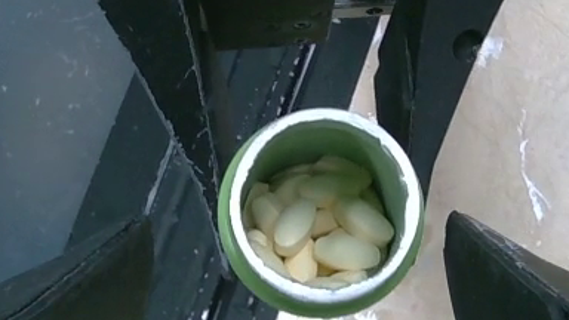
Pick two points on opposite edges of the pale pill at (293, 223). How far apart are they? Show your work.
Actual size ≈ 1.5 cm
Edge pixels: (284, 255), (302, 198)
Apparent size = √((302 - 284)² + (255 - 198)²) = 60 px
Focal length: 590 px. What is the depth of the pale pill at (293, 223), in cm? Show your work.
Distance from the camera = focal length · actual size / apparent size = 590 · 1.5 / 60 = 14.8 cm
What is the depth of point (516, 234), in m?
0.320
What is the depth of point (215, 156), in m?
0.162
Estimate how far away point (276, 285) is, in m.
0.120
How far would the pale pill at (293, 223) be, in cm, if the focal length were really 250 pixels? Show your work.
Distance from the camera = focal length · actual size / apparent size = 250 · 1.5 / 60 = 6.2 cm
